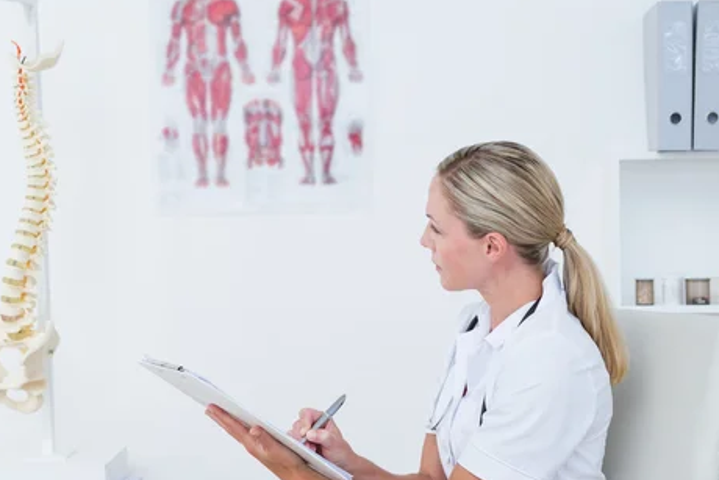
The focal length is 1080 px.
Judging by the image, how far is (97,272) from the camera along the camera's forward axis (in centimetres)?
263

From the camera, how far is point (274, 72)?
260 cm

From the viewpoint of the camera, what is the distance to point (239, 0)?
8.50 ft

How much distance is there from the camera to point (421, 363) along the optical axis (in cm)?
262

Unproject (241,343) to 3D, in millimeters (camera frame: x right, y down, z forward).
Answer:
(-287, 251, 2632)

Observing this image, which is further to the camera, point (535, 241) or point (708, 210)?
point (708, 210)

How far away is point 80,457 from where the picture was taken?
241 centimetres

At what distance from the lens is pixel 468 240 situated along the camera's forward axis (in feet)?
5.41

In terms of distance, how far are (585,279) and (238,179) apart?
1189 millimetres

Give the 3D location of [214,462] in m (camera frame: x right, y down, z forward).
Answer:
(-0.35, 0.54, 2.66)

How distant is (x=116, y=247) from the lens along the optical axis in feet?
8.60

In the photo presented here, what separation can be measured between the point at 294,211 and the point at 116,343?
0.54 m

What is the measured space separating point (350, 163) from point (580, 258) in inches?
41.5

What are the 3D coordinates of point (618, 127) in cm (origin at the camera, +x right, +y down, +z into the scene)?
(61, -27, 254)

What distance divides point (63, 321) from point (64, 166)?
1.23 feet

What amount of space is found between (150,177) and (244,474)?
0.76 metres

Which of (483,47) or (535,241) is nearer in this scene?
(535,241)

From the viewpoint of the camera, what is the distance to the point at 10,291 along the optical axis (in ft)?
7.40

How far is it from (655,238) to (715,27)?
20.5 inches

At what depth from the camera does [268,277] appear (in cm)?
262
